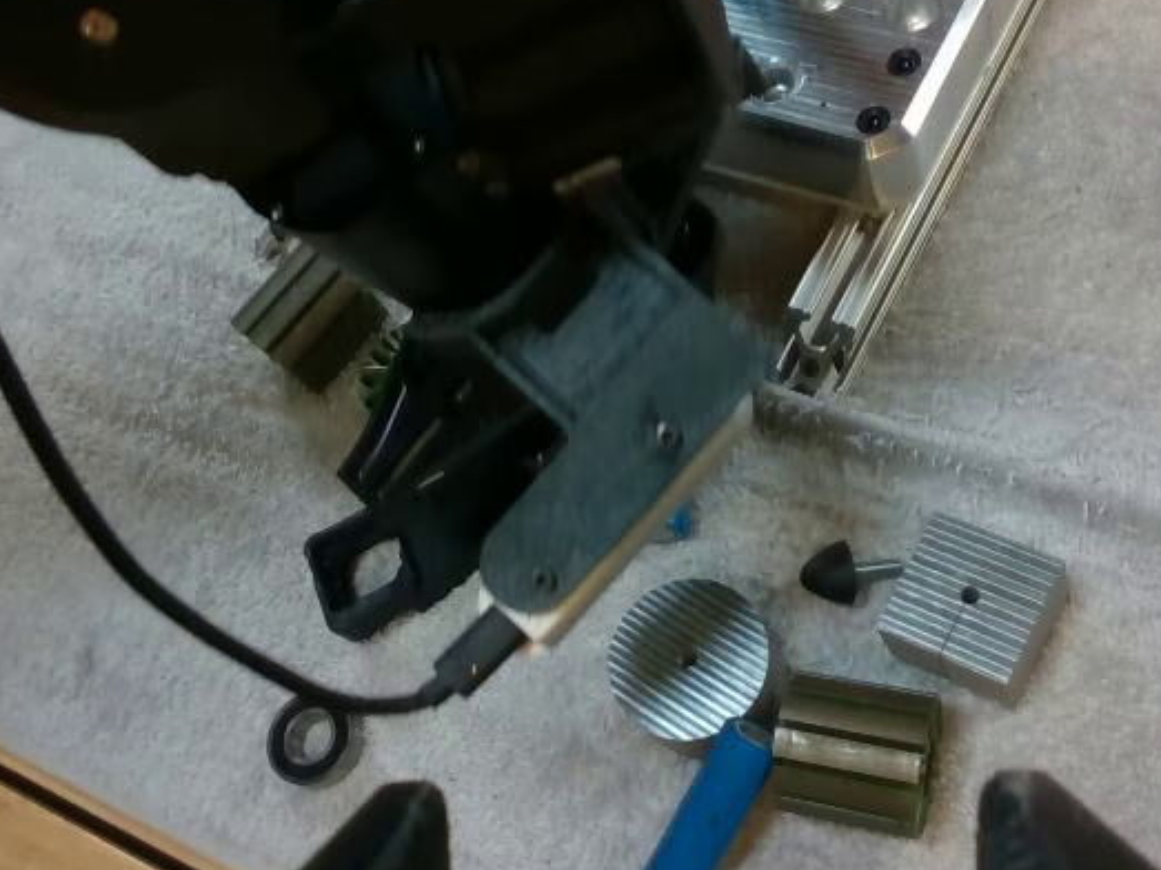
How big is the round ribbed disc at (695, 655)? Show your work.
Real size: about 4.5 cm
Edge pixels: (635, 717), (746, 605)
Apparent size = sqrt((746 - 635)^2 + (717 - 605)^2) = 158 px
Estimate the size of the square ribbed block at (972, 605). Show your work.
Real size: about 4.1 cm
Edge pixels: (903, 575), (1045, 637)
Apparent size = sqrt((1045 - 903)^2 + (637 - 575)^2) = 155 px
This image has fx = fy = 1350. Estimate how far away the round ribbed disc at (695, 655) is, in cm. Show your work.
Depth = focal length * real size / apparent size = 1350 * 4.5 / 158 = 38.4 cm
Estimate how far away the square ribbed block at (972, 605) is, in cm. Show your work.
Depth = focal length * real size / apparent size = 1350 * 4.1 / 155 = 35.7 cm
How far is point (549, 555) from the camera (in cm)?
29.6
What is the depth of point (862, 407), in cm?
43.5
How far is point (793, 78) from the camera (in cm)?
42.2
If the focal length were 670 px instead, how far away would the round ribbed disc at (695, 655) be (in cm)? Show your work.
Depth = focal length * real size / apparent size = 670 * 4.5 / 158 = 19.1 cm
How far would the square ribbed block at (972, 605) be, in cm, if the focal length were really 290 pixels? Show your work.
Depth = focal length * real size / apparent size = 290 * 4.1 / 155 = 7.7 cm
